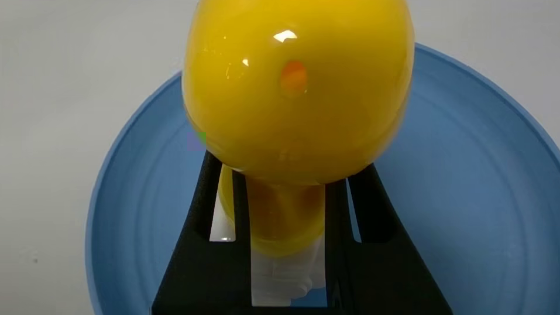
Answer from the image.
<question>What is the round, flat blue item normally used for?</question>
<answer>Serving or holding food</answer>
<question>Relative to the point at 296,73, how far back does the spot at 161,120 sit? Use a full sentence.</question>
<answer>The difference in camera distance, the spot at 161,120 minus the point at 296,73, is 127 mm.</answer>
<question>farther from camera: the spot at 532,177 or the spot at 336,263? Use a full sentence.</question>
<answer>Between the spot at 336,263 and the spot at 532,177, the one that lies farther from the camera is the spot at 532,177.</answer>
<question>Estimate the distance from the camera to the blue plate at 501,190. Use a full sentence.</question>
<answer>The distance between the camera and the blue plate at 501,190 comes out to 181 mm.</answer>
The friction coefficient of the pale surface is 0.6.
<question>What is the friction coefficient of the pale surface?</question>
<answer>0.6</answer>
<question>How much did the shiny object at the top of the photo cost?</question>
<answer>Can't tell from the photo</answer>
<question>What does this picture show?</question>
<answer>A glossy, rounded yellow object with an orange spot is at the black gripper fingers, above a blue plate on a pale surface.</answer>
